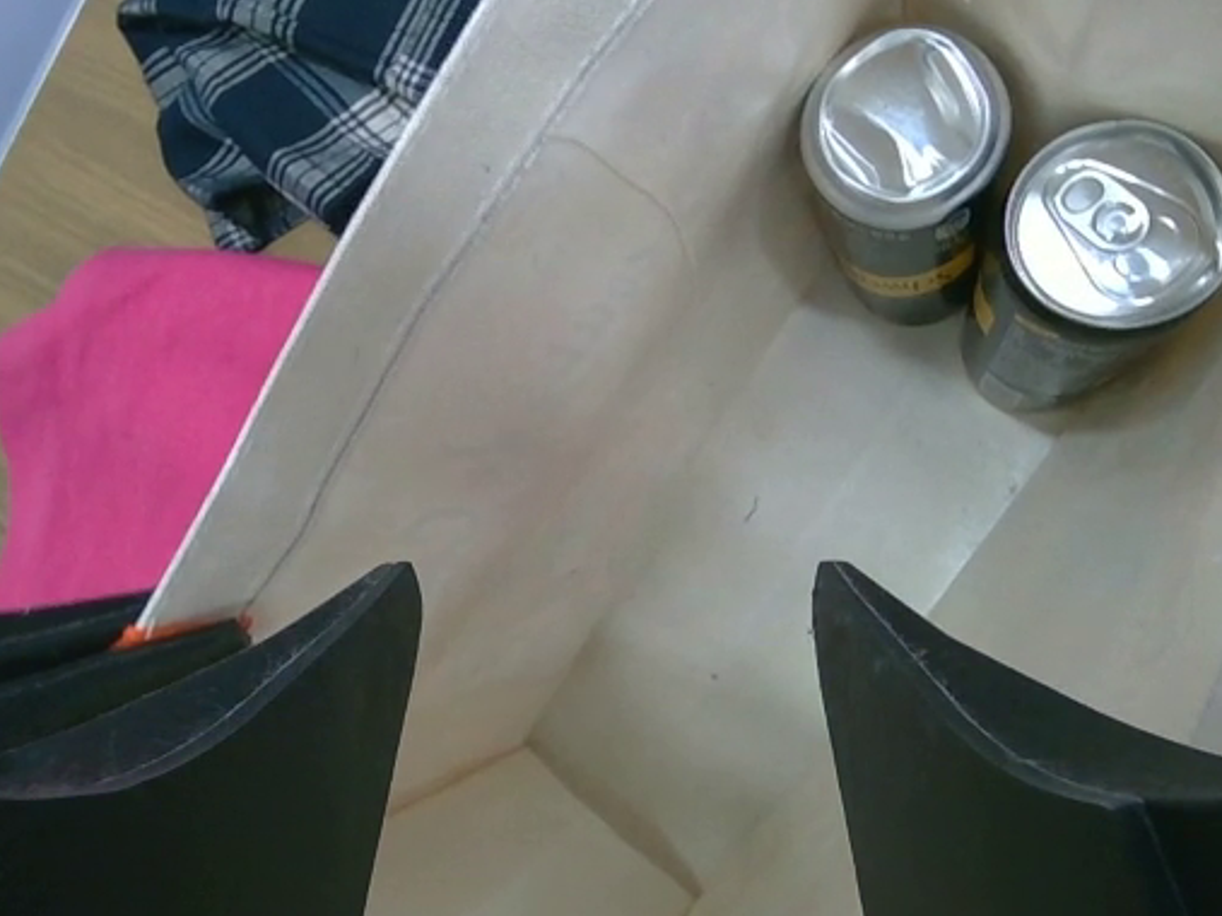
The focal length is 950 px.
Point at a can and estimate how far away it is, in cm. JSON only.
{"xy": [909, 116], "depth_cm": 24.9}
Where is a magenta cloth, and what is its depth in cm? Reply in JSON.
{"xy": [126, 386], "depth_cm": 44.6}
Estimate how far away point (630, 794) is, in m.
0.400
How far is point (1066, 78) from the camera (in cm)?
23.9
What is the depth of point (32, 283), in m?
0.503
